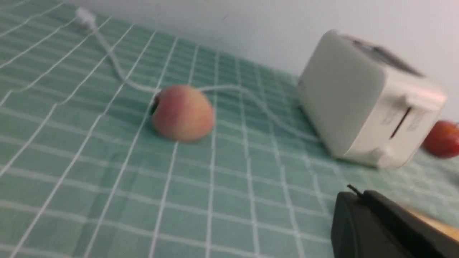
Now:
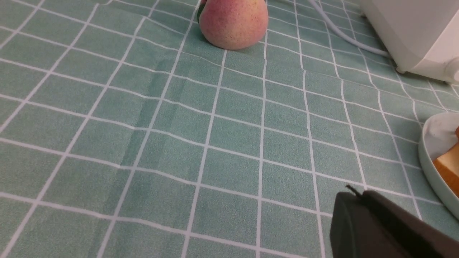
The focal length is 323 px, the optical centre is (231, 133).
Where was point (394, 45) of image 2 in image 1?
[325, 134]
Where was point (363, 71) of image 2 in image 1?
[301, 158]
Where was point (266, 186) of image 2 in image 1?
out of view
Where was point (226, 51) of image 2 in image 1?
[177, 143]
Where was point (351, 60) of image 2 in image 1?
[290, 148]
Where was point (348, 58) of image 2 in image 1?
[287, 146]
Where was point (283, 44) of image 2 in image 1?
[230, 135]
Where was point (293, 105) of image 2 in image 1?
[239, 190]
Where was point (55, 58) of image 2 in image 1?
[12, 155]
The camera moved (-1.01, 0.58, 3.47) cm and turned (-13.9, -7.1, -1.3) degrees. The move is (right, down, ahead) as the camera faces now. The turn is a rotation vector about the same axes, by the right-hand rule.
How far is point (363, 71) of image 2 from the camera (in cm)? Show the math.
Match in image 1: (301, 158)
Lens distortion: small
Corrected for the turn = (301, 158) rotated by (13.9, 7.1, 1.3) degrees = (346, 81)
Shift in x = 346 - 363 = -17 px
Pixels from centre = 346 - 231 = 115 px
Depth = (focal length * move right - pixels from centre * move ahead) / shift = (323 * (-1.01) - 115 * 3.47) / (-17) = (-326.23 - 399.05) / (-17) = -725.28 / (-17) = 42.7 cm
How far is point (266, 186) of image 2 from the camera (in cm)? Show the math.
Match in image 1: out of view, so can't triangulate
Depth by eye ≈ 25.0 cm
